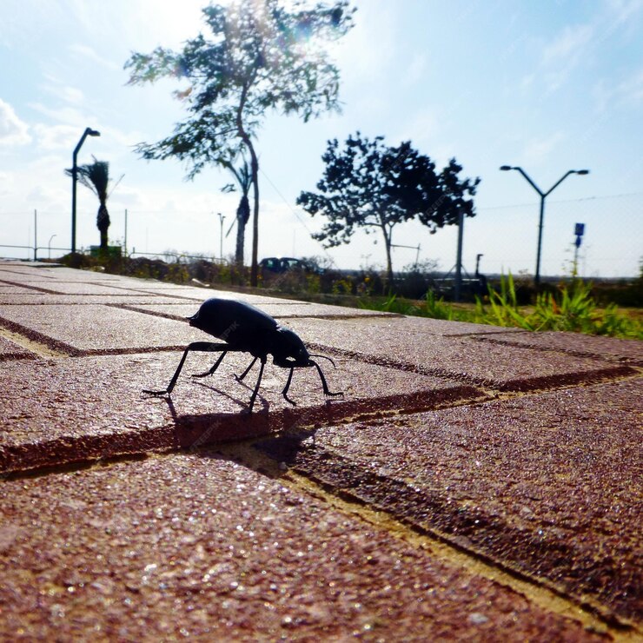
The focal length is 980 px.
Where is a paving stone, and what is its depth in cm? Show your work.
Position in the image: (455, 354)
Endpoints: (296, 328), (633, 373)
Apparent size = √((633 − 296)² + (373 − 328)²) = 340 px
Actual size ≈ 10.3 cm
Distance = focal length × actual size ÷ apparent size = 980 × 10.3 ÷ 340 = 29.7 cm
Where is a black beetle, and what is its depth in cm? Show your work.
Position in the image: (248, 341)
Endpoints: (190, 325), (333, 363)
Apparent size = √((333 − 190)² + (363 − 325)²) = 148 px
Actual size ≈ 3.8 cm
Distance = focal length × actual size ÷ apparent size = 980 × 3.8 ÷ 148 = 25.2 cm
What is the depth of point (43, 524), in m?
0.21
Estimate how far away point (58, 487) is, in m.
0.21
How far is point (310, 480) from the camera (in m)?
0.22
